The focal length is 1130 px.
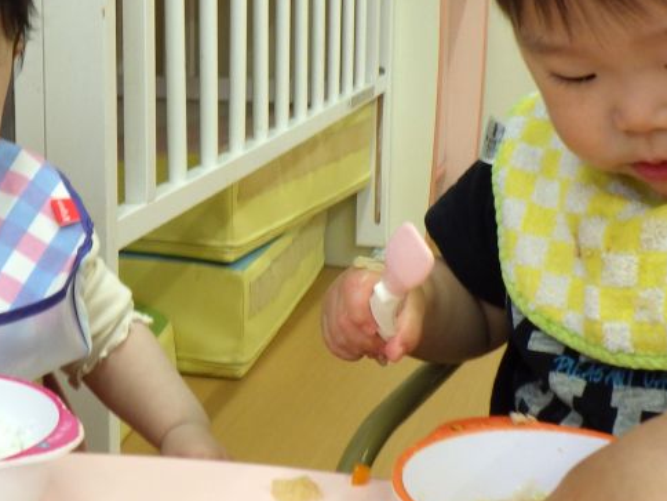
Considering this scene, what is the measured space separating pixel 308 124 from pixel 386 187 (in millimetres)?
713

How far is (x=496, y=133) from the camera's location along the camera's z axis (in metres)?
0.84

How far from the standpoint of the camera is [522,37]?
62 centimetres

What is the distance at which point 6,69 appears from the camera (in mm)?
850

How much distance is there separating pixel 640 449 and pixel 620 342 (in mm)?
219

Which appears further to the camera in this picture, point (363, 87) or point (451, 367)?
point (363, 87)

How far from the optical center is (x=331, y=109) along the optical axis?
6.79 ft

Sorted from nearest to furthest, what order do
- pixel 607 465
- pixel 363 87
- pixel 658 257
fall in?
pixel 607 465
pixel 658 257
pixel 363 87

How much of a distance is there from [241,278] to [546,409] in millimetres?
1086

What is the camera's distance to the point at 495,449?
1.85ft

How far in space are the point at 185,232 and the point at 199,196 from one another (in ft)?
1.31

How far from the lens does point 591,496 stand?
0.49 metres

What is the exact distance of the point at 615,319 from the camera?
71 centimetres

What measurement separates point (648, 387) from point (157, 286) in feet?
4.11

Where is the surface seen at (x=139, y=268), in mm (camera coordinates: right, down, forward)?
(-325, 30, 1883)

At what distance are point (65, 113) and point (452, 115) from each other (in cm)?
196

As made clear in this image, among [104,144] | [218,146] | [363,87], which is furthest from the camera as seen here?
[363,87]

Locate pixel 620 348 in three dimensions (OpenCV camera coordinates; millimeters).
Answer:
(180, 61, 713)

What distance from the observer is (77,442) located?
0.53 metres

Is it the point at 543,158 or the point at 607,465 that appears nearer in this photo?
the point at 607,465

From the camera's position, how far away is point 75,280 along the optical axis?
0.88 metres

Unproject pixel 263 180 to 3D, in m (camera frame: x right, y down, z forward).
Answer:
(-0.12, -0.12, 1.94)
